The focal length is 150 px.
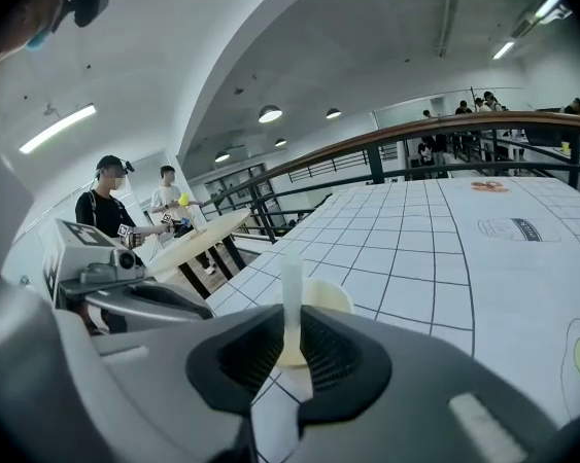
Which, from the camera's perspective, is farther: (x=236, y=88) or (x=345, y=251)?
(x=236, y=88)

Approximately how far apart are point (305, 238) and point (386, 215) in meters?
0.23

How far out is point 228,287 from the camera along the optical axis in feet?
1.11

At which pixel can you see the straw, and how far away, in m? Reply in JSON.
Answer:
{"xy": [293, 278], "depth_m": 0.097}

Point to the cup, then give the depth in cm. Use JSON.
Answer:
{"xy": [326, 297], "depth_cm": 12.3}

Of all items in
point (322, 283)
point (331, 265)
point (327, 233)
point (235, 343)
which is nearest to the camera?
point (235, 343)

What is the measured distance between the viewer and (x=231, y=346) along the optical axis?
2.26 inches

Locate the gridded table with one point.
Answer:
(455, 270)

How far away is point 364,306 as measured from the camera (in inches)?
7.32

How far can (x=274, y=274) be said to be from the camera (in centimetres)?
32.6

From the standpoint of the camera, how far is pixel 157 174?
2.55 metres

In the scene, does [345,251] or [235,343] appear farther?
[345,251]

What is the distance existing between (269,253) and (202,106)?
2195mm

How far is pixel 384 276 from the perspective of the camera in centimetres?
21.3

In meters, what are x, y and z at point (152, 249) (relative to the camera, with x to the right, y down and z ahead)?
(-2.694, 0.362, 2.477)

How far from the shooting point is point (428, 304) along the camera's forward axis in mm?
144

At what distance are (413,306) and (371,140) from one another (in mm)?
794

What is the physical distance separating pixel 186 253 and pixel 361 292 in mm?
911

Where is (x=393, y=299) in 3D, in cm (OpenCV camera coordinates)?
(13.6, 9.1, 17.4)

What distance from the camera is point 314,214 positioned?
22.08 inches
